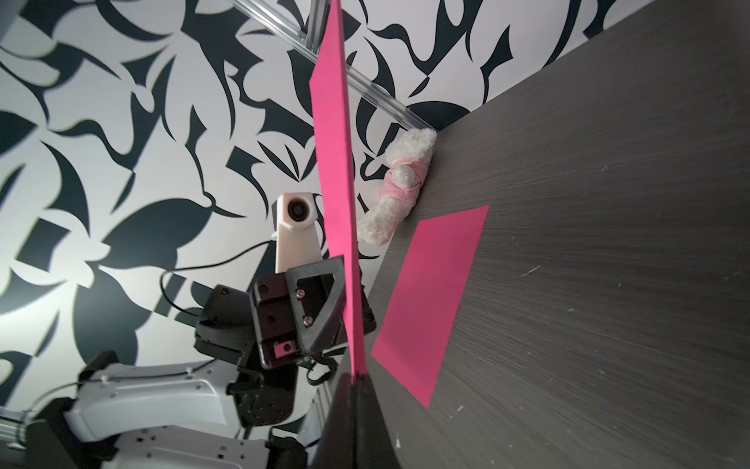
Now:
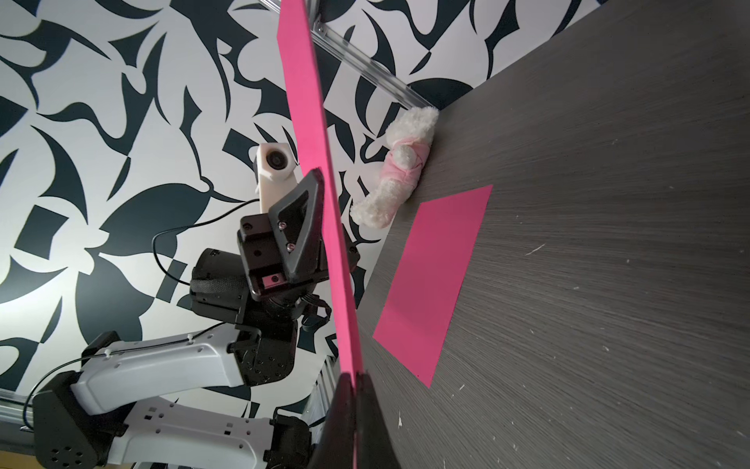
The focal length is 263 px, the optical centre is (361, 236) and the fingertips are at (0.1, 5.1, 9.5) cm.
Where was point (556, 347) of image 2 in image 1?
[552, 369]
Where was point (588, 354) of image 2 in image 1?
[583, 376]
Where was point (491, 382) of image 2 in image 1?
[489, 403]
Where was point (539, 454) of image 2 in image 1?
out of view
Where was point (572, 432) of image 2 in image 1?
[569, 457]
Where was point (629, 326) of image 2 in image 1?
[621, 349]
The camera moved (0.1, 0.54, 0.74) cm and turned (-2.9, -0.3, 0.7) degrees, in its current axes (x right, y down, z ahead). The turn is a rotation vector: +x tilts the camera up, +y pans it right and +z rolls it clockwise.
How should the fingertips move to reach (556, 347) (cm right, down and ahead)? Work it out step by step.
Same point in image 1: (552, 369)
Lens distortion: small
With the camera's turn undone = (552, 369) rotated by (2.9, 0.3, -0.7) degrees = (551, 351)
Disparity in x = 551 - 556 = -5 px, too small to triangulate
Depth ≈ 24.1 cm
Right of the camera ≈ 17.9 cm
Down from the camera ≈ 9.5 cm
From the fingertips = (right, down, depth) - fingertips = (17.9, 9.5, 24.1) - (0.1, 5.1, 9.5) = (17.8, 4.4, 14.6) cm
Between the fingers? no
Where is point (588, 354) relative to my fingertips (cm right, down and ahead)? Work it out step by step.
Same point in image 1: (583, 376)
Lens distortion: small
With the camera's turn undone = (583, 376) rotated by (2.9, 0.3, -0.7) degrees = (581, 357)
Disparity in x = 581 - 588 = -7 px, too small to triangulate
Depth ≈ 21.7 cm
Right of the camera ≈ 18.9 cm
Down from the camera ≈ 9.1 cm
From the fingertips = (right, down, depth) - fingertips = (18.9, 9.1, 21.7) - (0.1, 5.1, 9.5) = (18.8, 4.0, 12.2) cm
Between the fingers? no
